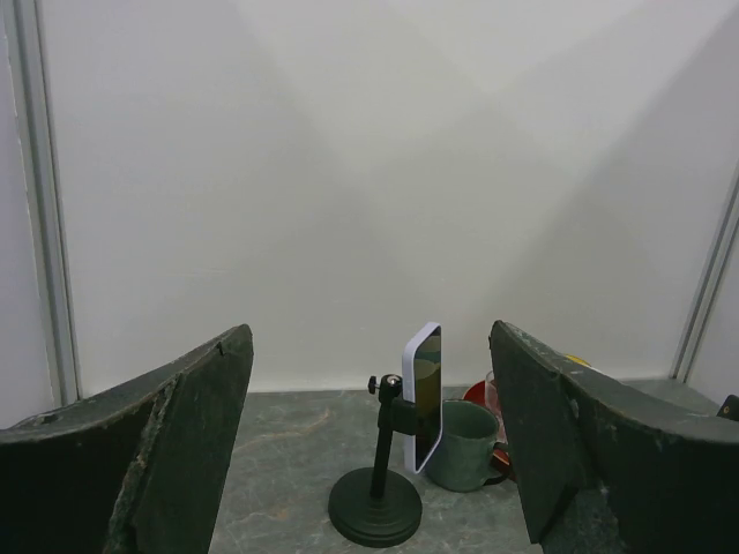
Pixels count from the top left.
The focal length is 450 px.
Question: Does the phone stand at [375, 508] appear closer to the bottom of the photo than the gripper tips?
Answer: Yes.

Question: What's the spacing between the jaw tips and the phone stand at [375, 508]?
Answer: 44.5 cm.

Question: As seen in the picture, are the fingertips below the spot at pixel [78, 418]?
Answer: No.

